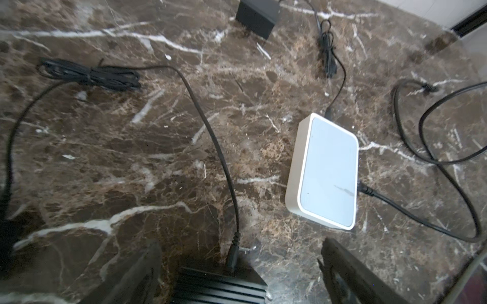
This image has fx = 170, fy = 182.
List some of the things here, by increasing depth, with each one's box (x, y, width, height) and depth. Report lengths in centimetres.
- black cable: [0, 58, 240, 213]; 14.2 cm
- white rectangular box: [285, 113, 74, 117]; 17.1 cm
- black power adapter: [236, 0, 43, 39]; 20.7 cm
- black cable: [302, 0, 45, 121]; 25.6 cm

